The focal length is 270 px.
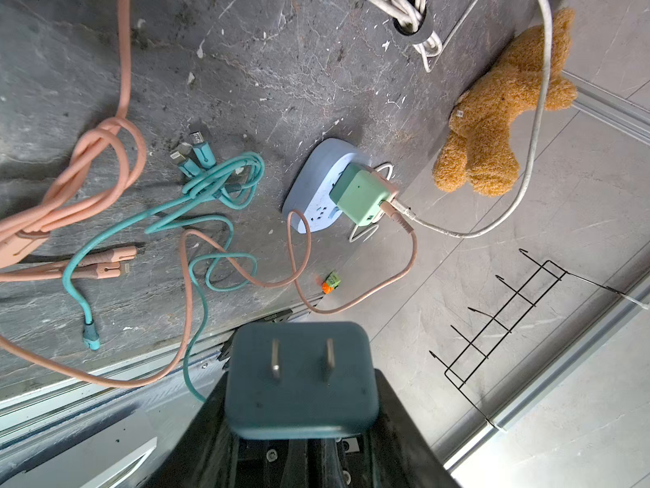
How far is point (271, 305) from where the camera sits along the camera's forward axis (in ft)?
1.604

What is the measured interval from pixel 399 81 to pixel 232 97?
21.9 centimetres

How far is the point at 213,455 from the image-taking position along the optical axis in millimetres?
71

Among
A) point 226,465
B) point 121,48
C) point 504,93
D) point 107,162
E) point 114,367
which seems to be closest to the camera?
point 226,465

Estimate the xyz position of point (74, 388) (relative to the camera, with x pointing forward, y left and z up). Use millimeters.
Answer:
(223, 217, -118)

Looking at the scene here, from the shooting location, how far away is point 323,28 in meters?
0.175

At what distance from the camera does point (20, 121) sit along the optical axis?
3.64 inches

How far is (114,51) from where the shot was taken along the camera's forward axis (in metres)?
0.101

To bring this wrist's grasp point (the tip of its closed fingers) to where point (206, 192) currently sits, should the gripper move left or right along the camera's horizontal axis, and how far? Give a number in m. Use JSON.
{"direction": "left", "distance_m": 0.061}

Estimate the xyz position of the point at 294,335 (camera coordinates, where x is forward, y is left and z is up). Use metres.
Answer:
(0.081, 0.009, -0.025)

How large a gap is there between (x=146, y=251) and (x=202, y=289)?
0.100m

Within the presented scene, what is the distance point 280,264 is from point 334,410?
327 mm

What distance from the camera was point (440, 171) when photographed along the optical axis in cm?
60.1

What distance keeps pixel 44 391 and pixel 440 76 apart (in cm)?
53.5

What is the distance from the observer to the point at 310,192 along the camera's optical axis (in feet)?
0.856

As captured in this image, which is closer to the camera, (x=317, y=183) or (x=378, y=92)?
(x=317, y=183)

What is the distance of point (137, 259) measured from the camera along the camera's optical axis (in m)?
0.181

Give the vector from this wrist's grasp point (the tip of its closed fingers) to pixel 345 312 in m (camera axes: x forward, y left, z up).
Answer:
(0.711, -0.064, -0.138)

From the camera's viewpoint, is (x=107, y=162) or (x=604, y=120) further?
(x=604, y=120)

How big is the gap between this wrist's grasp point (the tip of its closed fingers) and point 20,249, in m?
0.135

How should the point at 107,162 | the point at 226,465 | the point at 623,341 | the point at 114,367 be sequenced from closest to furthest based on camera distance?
1. the point at 226,465
2. the point at 107,162
3. the point at 114,367
4. the point at 623,341

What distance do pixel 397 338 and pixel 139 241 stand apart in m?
0.702

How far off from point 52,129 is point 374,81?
252 mm

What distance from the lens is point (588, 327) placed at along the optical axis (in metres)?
0.620

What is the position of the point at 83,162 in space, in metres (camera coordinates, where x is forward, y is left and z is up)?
(0.112, 0.108, 0.034)

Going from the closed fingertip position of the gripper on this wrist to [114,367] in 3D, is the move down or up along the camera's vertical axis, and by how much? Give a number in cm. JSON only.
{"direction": "down", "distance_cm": 6.2}

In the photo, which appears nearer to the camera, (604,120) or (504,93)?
(504,93)
